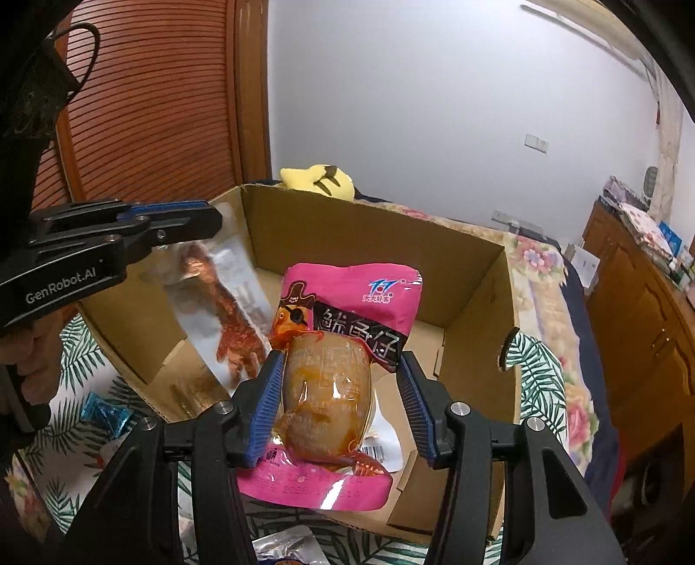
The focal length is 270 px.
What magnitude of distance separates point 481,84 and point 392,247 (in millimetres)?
1717

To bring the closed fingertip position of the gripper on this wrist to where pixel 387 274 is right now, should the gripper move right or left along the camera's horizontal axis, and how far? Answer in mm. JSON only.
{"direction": "right", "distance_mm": 21}

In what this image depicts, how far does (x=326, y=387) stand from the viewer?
0.297 feet

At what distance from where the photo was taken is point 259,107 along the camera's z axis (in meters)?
1.604

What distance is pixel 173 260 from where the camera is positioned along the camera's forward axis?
133mm

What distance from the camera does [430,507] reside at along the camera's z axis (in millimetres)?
112

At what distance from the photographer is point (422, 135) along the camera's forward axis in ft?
4.987

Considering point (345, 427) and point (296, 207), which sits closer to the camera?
point (345, 427)

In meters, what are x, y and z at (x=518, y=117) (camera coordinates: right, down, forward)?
(1.140, -1.097, 1.154)

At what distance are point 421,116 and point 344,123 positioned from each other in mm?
549

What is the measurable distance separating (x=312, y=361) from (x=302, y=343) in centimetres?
1.2

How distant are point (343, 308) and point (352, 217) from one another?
0.561 feet

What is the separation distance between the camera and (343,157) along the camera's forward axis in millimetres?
1844

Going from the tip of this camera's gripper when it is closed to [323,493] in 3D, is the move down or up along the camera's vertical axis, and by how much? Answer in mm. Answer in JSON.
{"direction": "down", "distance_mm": 34}

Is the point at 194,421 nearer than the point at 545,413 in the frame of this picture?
Yes

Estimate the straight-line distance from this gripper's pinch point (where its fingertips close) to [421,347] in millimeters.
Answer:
180

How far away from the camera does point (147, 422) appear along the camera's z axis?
61mm

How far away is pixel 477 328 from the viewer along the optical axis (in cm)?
21.0

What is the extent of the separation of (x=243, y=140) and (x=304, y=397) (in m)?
1.212

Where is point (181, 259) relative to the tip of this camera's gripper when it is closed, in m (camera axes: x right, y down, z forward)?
(-0.093, -0.054, 0.006)

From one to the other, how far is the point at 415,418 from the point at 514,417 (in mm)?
65

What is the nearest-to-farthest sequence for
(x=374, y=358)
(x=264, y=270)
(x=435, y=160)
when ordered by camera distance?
(x=374, y=358) → (x=264, y=270) → (x=435, y=160)

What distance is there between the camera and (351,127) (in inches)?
65.55

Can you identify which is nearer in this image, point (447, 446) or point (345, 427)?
point (447, 446)

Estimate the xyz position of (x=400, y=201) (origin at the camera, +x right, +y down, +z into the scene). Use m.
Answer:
(0.456, -0.657, 1.908)

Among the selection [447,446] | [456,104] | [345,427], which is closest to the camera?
[447,446]

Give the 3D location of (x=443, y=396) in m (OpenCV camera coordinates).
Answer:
(0.036, 0.037, 0.082)
